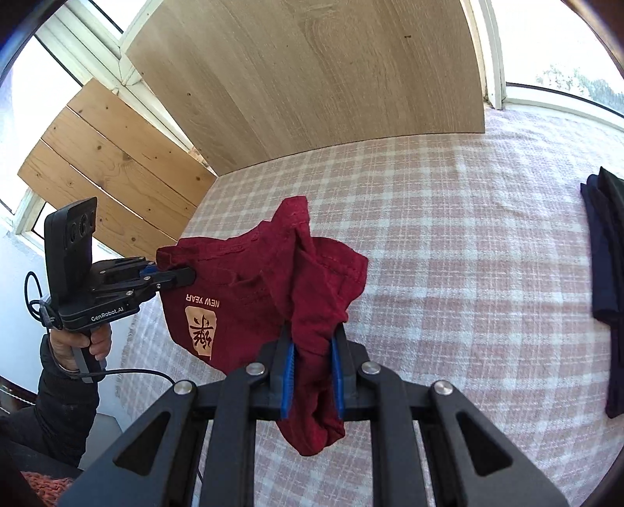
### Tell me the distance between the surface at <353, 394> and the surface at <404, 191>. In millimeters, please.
Somewhere around 261 mm.

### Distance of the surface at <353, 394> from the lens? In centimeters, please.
Roughly 6.6 cm.

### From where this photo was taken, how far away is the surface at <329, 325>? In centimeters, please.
Maybe 9.5 cm.

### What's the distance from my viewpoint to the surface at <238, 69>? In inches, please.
Depth: 11.4 in.

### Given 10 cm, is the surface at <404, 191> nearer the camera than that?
no

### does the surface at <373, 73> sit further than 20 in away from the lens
no

